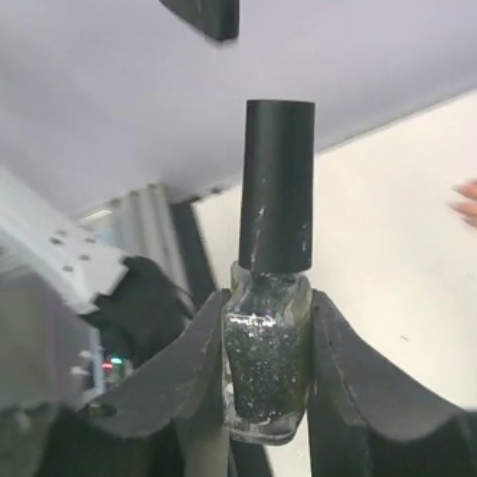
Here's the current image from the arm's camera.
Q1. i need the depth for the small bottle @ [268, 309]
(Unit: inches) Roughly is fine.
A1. approximately 4 inches

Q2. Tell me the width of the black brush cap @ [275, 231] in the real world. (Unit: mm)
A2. approximately 14 millimeters

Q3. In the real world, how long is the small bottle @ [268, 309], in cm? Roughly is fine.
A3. approximately 7 centimeters

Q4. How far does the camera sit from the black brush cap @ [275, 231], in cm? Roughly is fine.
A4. approximately 11 centimeters

